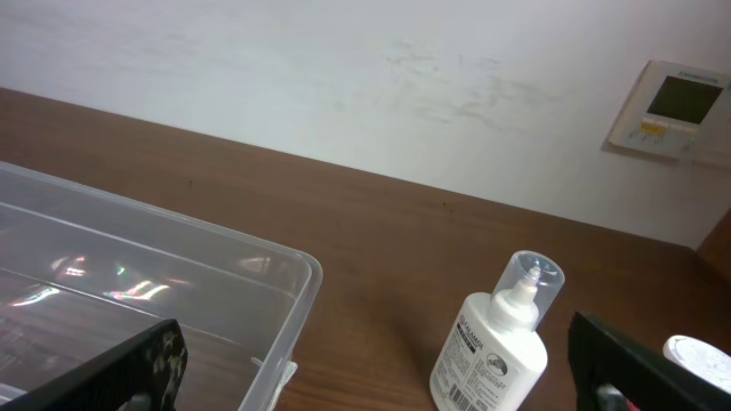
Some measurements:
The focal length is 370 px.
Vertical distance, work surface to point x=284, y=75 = 13cm
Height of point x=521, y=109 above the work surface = 16cm
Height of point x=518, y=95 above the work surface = 17cm
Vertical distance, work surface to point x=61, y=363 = 0cm
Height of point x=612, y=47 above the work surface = 27cm
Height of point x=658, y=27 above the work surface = 30cm
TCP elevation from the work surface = 18cm
